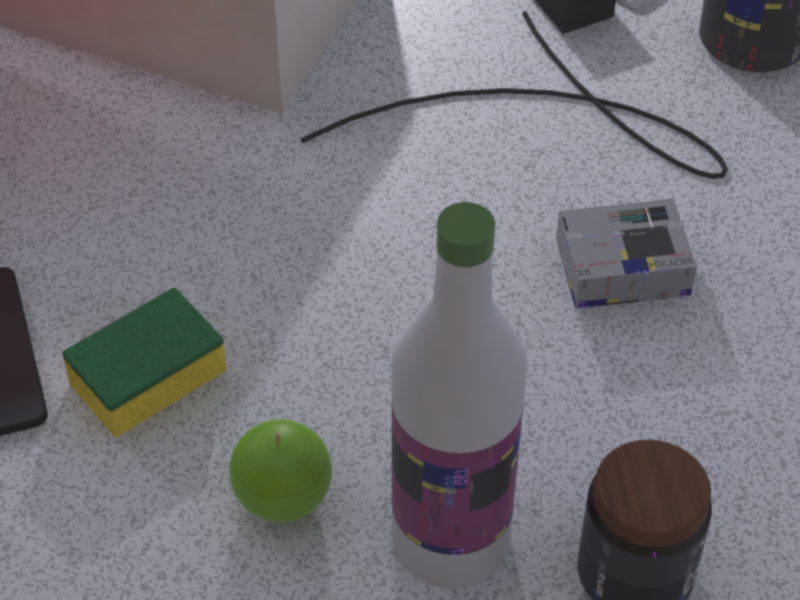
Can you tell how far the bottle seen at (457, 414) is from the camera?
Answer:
0.97 metres
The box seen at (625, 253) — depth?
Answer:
1.25 metres
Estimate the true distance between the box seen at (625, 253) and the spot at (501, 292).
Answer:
0.09 metres
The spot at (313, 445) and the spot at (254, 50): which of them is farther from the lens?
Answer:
The spot at (254, 50)
